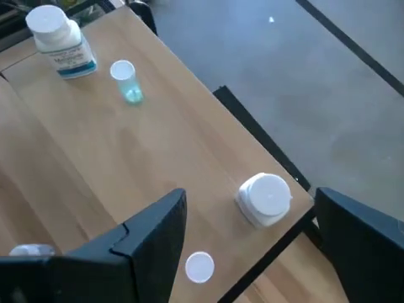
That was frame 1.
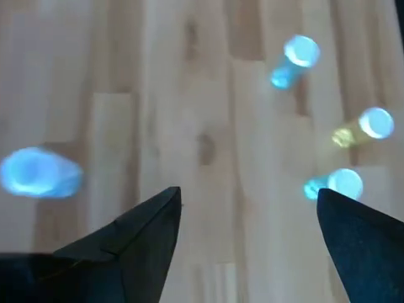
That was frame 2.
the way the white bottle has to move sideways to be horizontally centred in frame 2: right.
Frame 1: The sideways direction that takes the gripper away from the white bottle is right.
